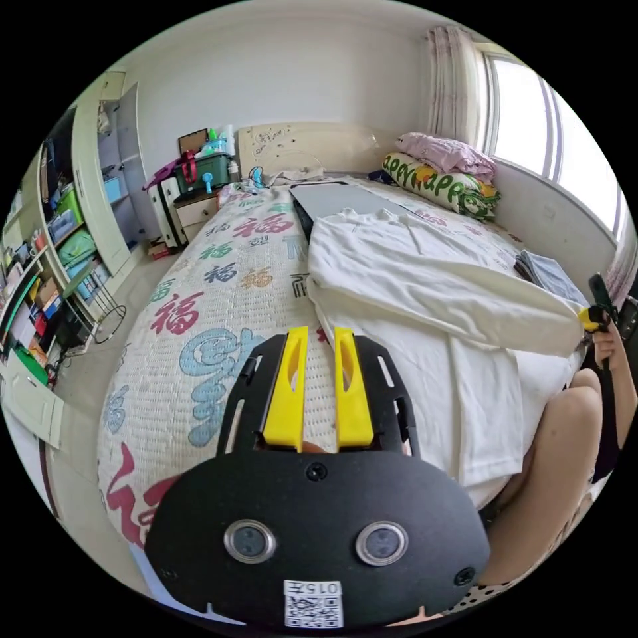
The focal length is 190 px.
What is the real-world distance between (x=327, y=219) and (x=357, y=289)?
50.8cm

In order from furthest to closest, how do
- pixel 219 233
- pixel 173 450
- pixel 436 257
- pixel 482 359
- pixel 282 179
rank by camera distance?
pixel 282 179, pixel 219 233, pixel 436 257, pixel 482 359, pixel 173 450

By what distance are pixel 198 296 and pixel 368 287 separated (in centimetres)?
50.7

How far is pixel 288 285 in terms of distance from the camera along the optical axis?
1.705 ft

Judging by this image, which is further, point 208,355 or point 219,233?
point 219,233

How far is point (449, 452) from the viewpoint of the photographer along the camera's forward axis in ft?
0.720

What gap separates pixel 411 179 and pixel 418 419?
256.3 centimetres

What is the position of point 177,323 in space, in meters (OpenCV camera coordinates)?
(-0.396, -0.005, 0.429)

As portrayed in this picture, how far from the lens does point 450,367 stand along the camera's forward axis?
0.317m

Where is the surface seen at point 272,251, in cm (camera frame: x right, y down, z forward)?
(-18.3, -27.6, 65.6)

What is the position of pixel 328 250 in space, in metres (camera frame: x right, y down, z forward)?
(0.026, -0.253, 0.602)

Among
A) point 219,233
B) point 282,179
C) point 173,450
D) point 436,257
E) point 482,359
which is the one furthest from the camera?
point 282,179

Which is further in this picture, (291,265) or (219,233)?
(219,233)

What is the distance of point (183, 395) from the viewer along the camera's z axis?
301 mm

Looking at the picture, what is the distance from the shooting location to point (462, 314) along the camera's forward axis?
388mm

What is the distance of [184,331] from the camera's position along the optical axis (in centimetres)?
41.4

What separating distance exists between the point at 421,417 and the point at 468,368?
0.154 m

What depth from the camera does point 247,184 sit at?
1689mm

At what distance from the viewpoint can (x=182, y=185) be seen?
67.36 inches

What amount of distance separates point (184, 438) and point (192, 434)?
1.9 cm

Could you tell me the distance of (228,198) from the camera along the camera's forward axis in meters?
1.663

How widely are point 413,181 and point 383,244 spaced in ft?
6.474

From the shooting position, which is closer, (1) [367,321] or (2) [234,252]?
(1) [367,321]
